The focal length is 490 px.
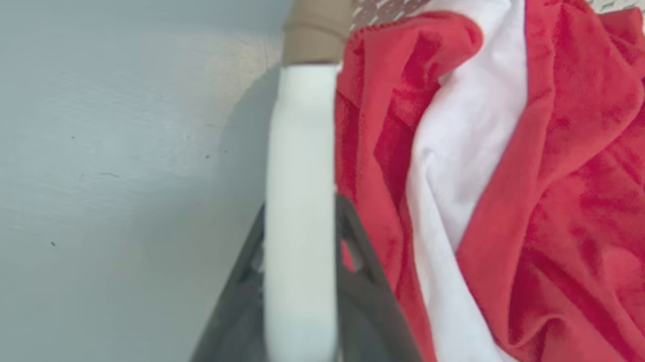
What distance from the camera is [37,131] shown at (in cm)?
22.1

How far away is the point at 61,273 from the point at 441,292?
0.589 ft

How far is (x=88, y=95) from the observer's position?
8.88 inches

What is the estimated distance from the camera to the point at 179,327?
9.48 inches

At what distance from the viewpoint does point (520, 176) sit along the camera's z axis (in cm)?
15.0

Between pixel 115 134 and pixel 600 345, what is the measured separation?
0.211 metres

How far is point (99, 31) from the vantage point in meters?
0.225

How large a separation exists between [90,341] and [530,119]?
0.709 feet

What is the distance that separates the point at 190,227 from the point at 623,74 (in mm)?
192

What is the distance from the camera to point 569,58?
0.574 ft

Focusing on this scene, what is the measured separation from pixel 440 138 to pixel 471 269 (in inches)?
1.58

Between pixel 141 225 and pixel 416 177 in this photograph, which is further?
pixel 141 225

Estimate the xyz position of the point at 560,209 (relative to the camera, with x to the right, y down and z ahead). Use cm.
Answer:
(7.8, 0.9, 16.3)

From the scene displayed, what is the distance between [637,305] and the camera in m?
0.157

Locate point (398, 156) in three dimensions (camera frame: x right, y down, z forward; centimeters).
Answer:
(2.3, -0.7, 15.2)

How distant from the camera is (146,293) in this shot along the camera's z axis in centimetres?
23.7

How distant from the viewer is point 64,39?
22.1 cm

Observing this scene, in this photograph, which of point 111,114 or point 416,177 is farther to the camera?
point 111,114

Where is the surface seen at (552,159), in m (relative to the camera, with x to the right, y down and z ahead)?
(0.074, -0.007, 0.160)

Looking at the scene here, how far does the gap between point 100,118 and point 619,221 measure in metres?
0.216
